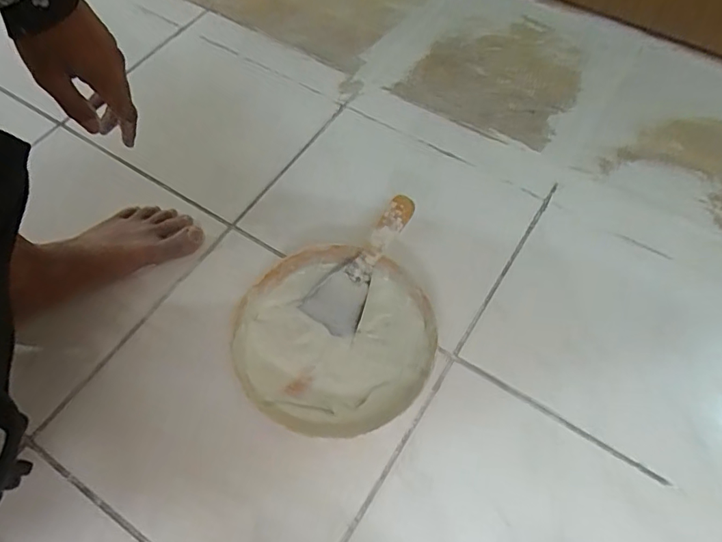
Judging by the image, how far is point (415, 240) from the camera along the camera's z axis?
2.074 ft

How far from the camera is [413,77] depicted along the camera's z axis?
77.4cm

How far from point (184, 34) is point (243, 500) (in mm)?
685

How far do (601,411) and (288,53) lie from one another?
0.639m

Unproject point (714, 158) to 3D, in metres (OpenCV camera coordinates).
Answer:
(0.443, -0.141, 0.645)

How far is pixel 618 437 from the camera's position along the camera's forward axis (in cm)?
50.4

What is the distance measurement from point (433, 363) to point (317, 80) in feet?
1.521

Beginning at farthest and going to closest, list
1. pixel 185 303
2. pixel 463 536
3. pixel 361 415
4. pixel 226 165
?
pixel 226 165, pixel 185 303, pixel 361 415, pixel 463 536

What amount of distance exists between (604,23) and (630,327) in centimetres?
44.2

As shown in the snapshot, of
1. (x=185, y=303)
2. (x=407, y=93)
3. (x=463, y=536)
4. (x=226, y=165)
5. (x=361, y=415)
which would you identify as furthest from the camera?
(x=407, y=93)

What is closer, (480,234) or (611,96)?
(480,234)

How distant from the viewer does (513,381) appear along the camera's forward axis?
53.9cm

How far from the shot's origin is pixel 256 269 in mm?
607

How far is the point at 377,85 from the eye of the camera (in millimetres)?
763

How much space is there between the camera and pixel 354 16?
0.822 meters

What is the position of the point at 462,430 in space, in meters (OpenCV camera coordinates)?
(0.100, 0.158, 0.509)

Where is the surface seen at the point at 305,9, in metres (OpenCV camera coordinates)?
(-0.093, -0.437, 0.856)

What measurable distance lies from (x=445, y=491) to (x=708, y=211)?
461 millimetres

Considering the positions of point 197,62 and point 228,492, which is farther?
point 197,62

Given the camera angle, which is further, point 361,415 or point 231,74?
point 231,74

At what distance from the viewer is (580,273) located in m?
0.596

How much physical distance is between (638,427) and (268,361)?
37.7 cm

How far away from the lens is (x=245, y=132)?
714 mm
